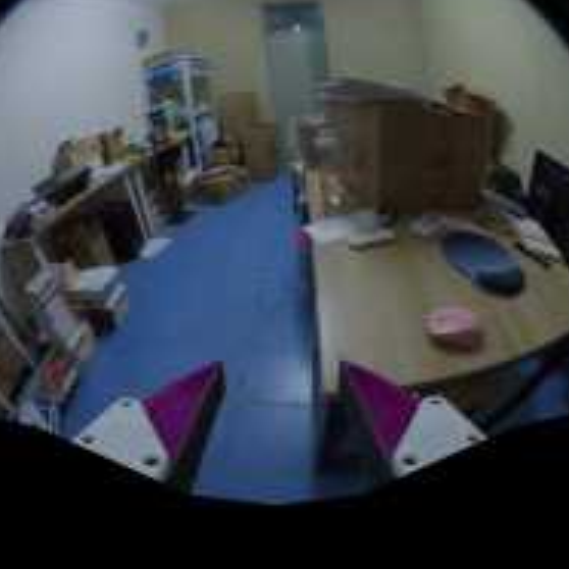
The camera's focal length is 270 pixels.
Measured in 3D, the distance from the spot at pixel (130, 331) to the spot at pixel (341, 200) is 138 centimeters.
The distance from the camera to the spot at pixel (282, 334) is 137 centimeters.
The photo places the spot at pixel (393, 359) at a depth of 35 centimeters.
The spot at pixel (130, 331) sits 141 centimeters from the camera.
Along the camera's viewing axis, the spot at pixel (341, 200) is 79 centimeters out.
